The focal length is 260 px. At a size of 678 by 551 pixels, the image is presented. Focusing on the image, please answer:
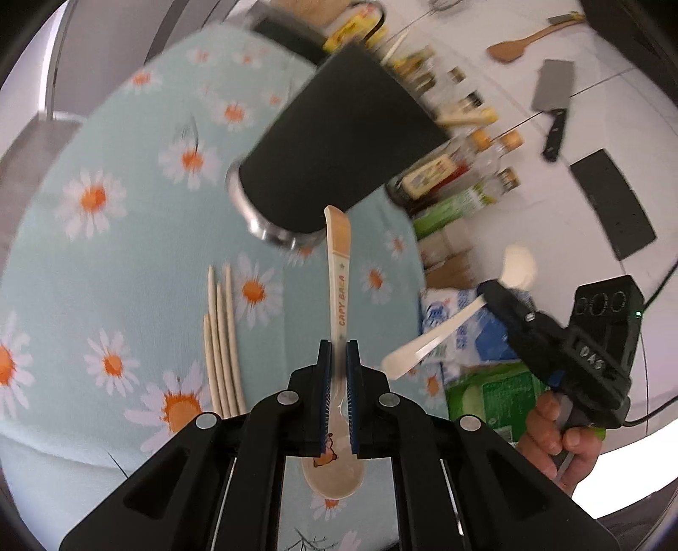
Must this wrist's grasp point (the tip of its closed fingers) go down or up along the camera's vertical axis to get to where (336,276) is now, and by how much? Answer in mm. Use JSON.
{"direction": "up", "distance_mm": 38}

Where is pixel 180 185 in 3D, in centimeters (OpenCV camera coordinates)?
(-13.1, -8.1, 17.5)

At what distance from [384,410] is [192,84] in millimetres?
374

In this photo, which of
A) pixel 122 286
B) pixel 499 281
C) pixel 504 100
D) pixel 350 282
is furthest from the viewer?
pixel 504 100

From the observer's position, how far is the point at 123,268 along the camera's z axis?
0.414ft

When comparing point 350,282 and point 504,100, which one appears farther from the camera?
point 504,100

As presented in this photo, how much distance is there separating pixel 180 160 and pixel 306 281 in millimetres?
162

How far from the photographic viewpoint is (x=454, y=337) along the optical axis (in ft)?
1.054

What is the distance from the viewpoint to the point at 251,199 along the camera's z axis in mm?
202

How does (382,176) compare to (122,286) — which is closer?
(122,286)

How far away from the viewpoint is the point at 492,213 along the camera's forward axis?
1.263 feet

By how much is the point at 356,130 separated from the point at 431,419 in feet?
0.506

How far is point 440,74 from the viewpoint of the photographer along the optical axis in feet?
1.314

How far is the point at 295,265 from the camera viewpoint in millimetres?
232

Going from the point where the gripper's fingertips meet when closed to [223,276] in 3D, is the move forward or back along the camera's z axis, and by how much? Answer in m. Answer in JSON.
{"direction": "forward", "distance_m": 0.049}

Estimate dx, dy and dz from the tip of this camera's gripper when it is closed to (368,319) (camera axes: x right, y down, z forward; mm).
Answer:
(29, 3, 141)

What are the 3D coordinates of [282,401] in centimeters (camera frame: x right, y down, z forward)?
(-1.9, 3.8, 7.8)

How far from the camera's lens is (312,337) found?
8.45 inches

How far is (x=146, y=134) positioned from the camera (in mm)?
159

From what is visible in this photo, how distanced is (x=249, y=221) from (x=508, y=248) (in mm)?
208

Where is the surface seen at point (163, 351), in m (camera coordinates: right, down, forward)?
(-0.109, 0.042, 0.130)

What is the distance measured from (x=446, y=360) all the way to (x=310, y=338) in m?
0.199

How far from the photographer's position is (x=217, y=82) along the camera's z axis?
0.244 m

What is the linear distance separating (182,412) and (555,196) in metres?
0.520

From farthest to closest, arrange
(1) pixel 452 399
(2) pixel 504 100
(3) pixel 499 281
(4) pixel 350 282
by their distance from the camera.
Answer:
(2) pixel 504 100 > (1) pixel 452 399 > (4) pixel 350 282 > (3) pixel 499 281

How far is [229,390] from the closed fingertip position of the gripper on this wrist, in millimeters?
81

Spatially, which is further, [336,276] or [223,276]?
[223,276]
